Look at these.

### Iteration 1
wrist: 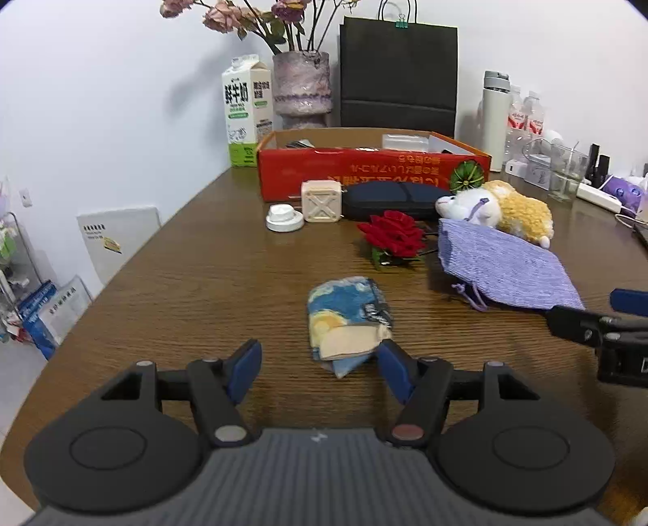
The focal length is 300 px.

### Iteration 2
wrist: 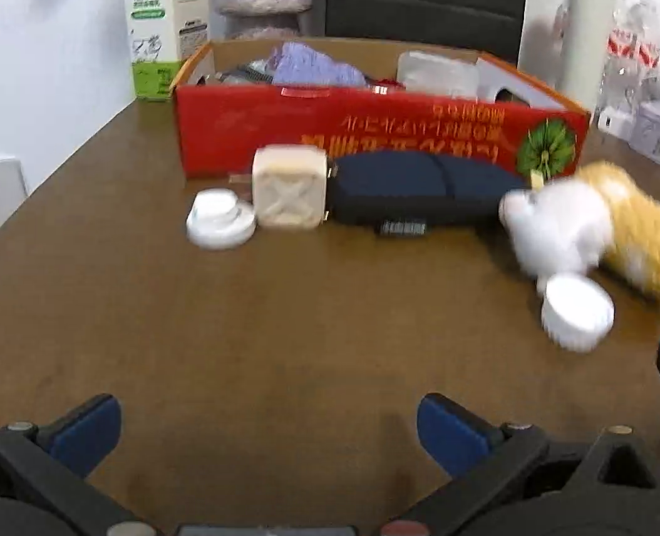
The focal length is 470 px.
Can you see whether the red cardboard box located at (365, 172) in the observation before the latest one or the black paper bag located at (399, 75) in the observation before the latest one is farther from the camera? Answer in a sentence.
The black paper bag is more distant.
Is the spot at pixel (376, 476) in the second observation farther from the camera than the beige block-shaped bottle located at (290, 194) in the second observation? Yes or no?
No
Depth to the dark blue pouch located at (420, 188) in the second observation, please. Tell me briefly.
0.278 m.
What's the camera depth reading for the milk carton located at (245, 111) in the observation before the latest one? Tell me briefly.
About 0.507 m from the camera.
